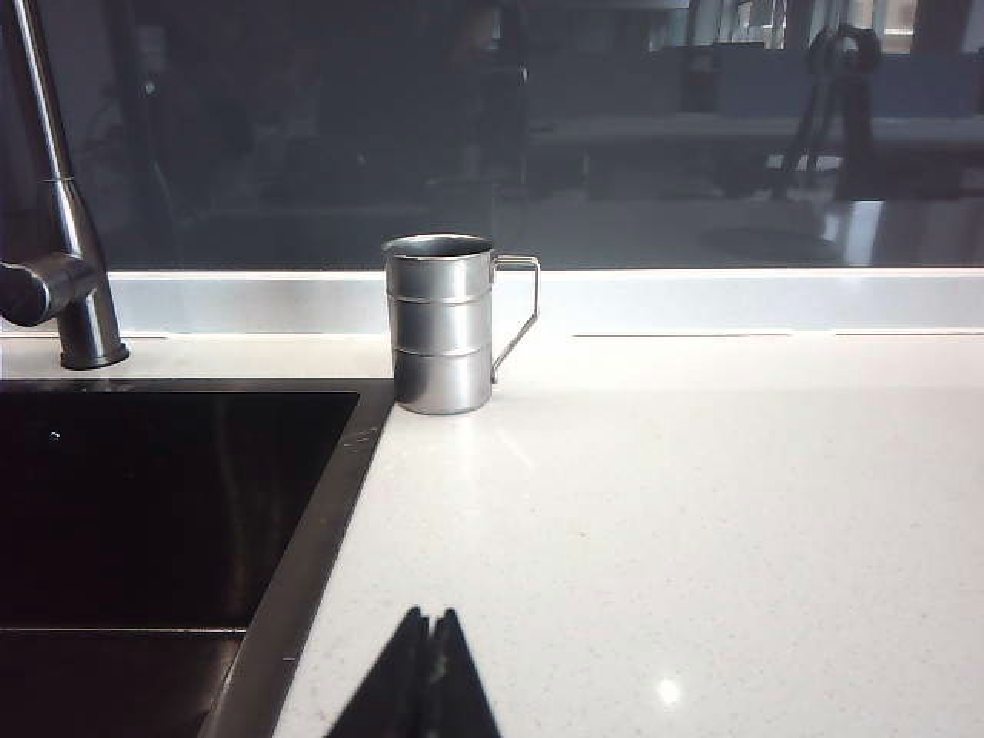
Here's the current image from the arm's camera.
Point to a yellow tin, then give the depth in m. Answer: I can't tell, because I don't see any yellow tin.
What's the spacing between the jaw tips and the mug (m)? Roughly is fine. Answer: The mug is located 0.35 m from the end effector's fingertips.
